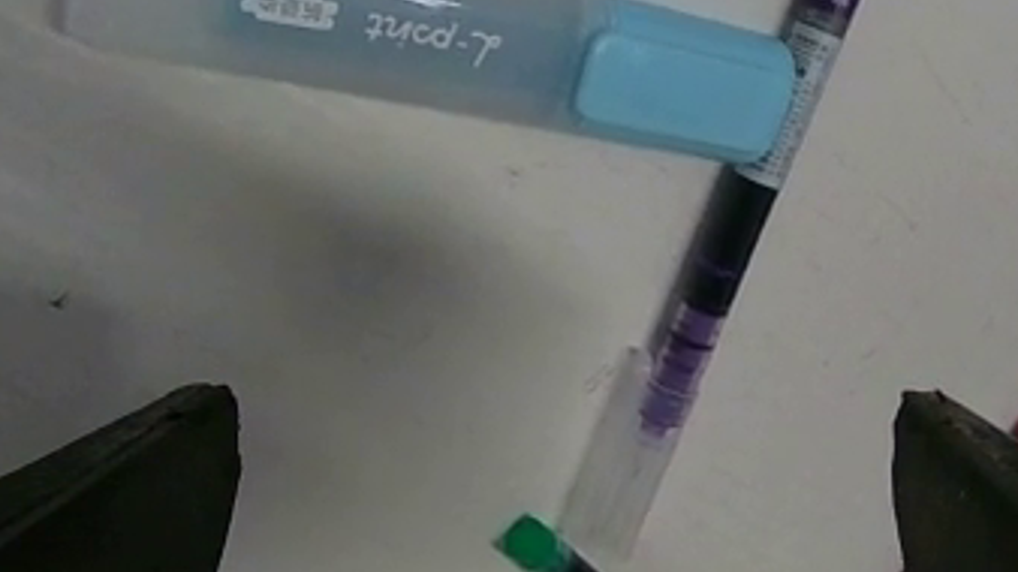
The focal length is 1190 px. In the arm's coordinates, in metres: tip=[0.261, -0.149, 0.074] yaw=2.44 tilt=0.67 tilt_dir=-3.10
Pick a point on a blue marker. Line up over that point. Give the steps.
Blue marker: pixel (432, 49)
Where the gripper would land: (385, 244)
Offset right in the picture ≈ 0.005 m
Offset up in the picture ≈ 0.036 m
Picture right, in the arm's axes = (cos(yaw), sin(yaw)) = (cos(2.44), sin(2.44)) = (-0.764, 0.645)
Picture up, in the arm's axes = (-sin(yaw), cos(yaw)) = (-0.645, -0.764)
Move = offset right × picture right + offset up × picture up = 0.005 × (-0.764, 0.645) + 0.036 × (-0.645, -0.764) = (-0.027, -0.024) m
New position = tip + move = (0.261, -0.149) + (-0.027, -0.024) = (0.234, -0.173) m
Length of the move = √((-0.027)² + (-0.024)²) = 0.036 m
Lined up already (within 0.02 m)? 0.036 ≥ 0.02, so no
